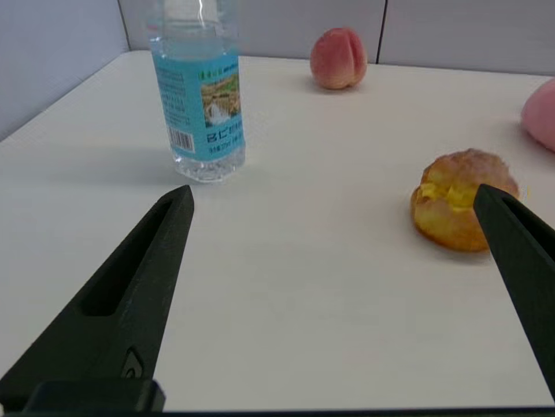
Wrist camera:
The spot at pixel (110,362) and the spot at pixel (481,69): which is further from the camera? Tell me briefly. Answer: Probably the spot at pixel (481,69).
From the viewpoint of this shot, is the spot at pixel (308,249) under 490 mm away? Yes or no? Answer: Yes.
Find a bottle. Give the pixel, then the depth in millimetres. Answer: (200,110), 296 mm
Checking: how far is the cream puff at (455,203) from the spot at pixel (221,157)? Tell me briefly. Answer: Around 194 mm, point to point.
